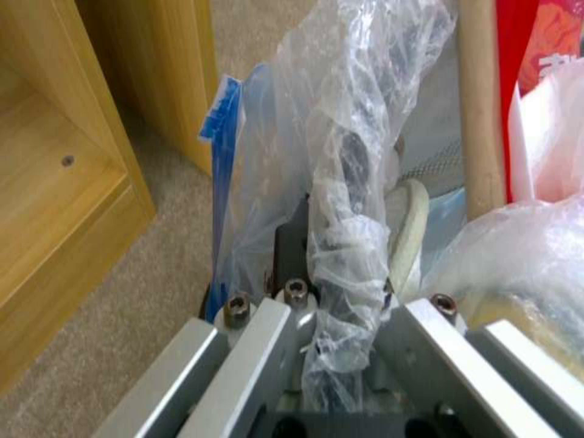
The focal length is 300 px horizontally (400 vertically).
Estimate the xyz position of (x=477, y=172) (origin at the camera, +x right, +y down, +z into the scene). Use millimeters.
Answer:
(83, -16, 131)

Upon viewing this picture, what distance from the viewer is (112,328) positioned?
1.282 feet

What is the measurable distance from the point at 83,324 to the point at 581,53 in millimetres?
501

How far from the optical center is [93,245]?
14.81 inches

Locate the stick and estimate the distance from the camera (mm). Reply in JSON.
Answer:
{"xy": [480, 110], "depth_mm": 124}

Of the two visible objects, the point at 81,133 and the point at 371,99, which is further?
the point at 81,133

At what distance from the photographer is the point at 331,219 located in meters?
0.091

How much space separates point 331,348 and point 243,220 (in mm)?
85

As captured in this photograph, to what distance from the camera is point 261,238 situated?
0.492 feet

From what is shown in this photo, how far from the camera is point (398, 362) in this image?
9.0cm

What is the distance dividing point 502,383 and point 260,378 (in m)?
0.054

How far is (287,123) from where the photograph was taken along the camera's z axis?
127 millimetres

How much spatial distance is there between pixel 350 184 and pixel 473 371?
0.160ft

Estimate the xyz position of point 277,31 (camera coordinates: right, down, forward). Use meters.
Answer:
(-0.030, -0.331, 0.691)

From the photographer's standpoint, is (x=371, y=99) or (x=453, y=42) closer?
(x=371, y=99)

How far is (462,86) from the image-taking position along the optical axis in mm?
124

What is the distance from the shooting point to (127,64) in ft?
1.522

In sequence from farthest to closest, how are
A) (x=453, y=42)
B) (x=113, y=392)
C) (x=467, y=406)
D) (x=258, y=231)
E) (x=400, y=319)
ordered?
(x=113, y=392), (x=258, y=231), (x=453, y=42), (x=400, y=319), (x=467, y=406)
